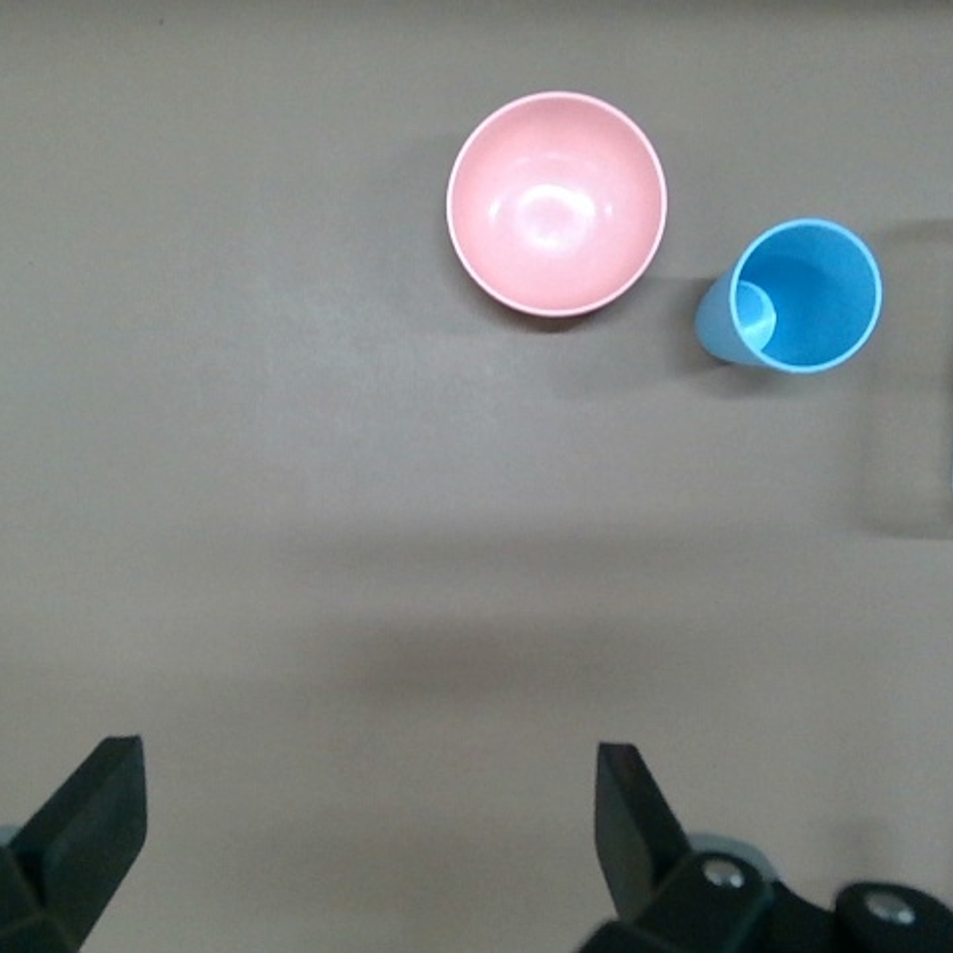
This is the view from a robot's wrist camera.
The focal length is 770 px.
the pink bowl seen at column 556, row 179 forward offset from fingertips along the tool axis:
0.370 meters
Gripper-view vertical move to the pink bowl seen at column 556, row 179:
up
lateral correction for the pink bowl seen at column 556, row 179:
right
